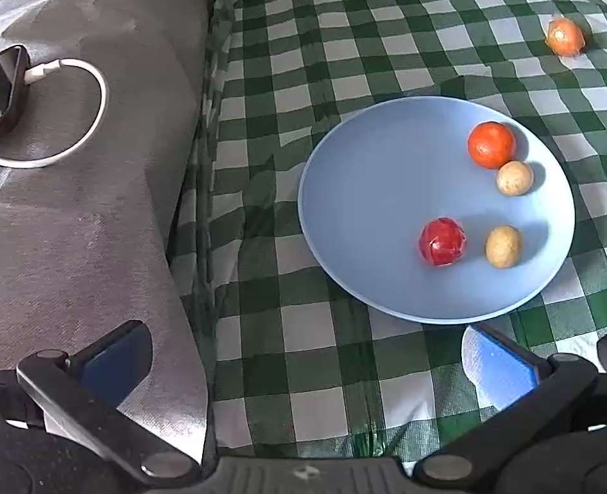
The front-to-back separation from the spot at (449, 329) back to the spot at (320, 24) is 19 cm.
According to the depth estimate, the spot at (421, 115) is 37 cm from the camera.
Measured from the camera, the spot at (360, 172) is 36 cm away.
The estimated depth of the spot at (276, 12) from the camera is 51 cm.
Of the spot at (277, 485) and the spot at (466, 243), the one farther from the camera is the spot at (466, 243).
